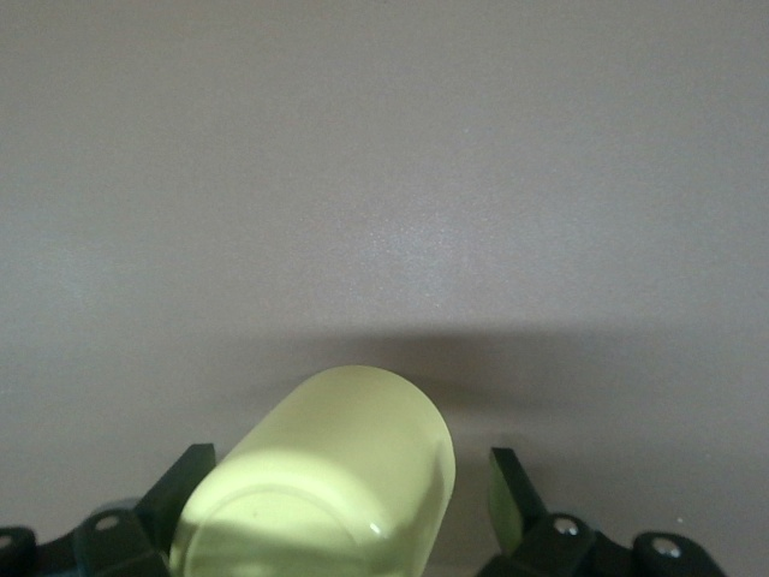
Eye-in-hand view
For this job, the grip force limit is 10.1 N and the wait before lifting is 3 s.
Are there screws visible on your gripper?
Yes, there are.
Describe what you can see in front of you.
A pale yellow-green, rounded object that looks like a cup is at the bottom of the view, between two black gripper fingers. Behind it is a plain grey surface with a soft shadow across it. Nothing else stands out in the scene.
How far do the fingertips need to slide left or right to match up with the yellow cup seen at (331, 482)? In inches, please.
left by 0.1 in
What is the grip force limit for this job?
The grip force limit is 10.1 N.
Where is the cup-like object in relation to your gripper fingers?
It is between the two fingers, next to the left one.
